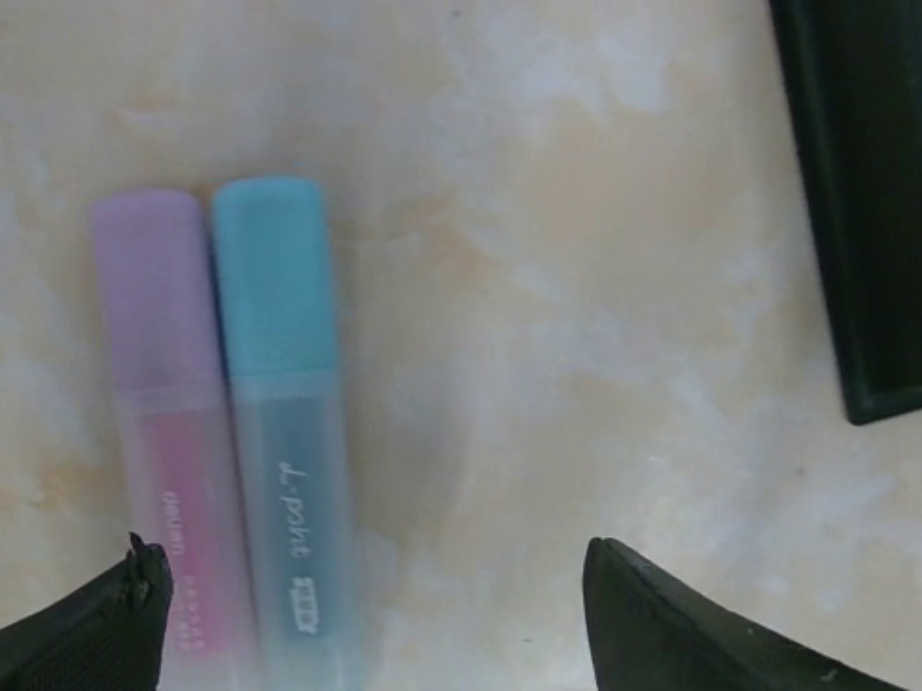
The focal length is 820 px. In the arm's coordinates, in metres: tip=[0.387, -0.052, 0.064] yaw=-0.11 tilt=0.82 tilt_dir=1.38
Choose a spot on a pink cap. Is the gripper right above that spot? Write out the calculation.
Pink cap: at (148, 235)
Going straight down, the gripper lands at: (365, 527)
Gap right in the picture ≈ -0.046 m
Gap up in the picture ≈ 0.063 m
Picture right, in the arm's axes = (cos(yaw), sin(yaw)) = (cos(-0.11), sin(-0.11)) = (0.994, -0.110)
Picture up, in the arm's axes = (-sin(yaw), cos(yaw)) = (0.110, 0.994)
Move = gap right × picture right + gap up × picture up = -0.046 × (0.994, -0.110) + 0.063 × (0.110, 0.994) = (-0.039, 0.068) m
Goal = tip + move = (0.387, -0.052) + (-0.039, 0.068) = (0.348, 0.016) m
Length of the move = √((-0.039)² + 0.068²) = 0.078 m
Lined up (within 0.02 m)? 0.078 ≥ 0.02, so no
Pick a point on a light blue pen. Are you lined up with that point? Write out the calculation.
Light blue pen: at (271, 235)
Going straight down, the gripper lands at: (365, 527)
Gap right in the picture ≈ -0.021 m
Gap up in the picture ≈ 0.063 m
Picture right, in the arm's axes = (cos(yaw), sin(yaw)) = (cos(-0.11), sin(-0.11)) = (0.994, -0.110)
Picture up, in the arm's axes = (-sin(yaw), cos(yaw)) = (0.110, 0.994)
Move = gap right × picture right + gap up × picture up = -0.021 × (0.994, -0.110) + 0.063 × (0.110, 0.994) = (-0.014, 0.065) m
Goal = tip + move = (0.387, -0.052) + (-0.014, 0.065) = (0.373, 0.013) m
Length of the move = √((-0.014)² + 0.065²) = 0.066 m
Lined up (within 0.02 m)? 0.066 ≥ 0.02, so no
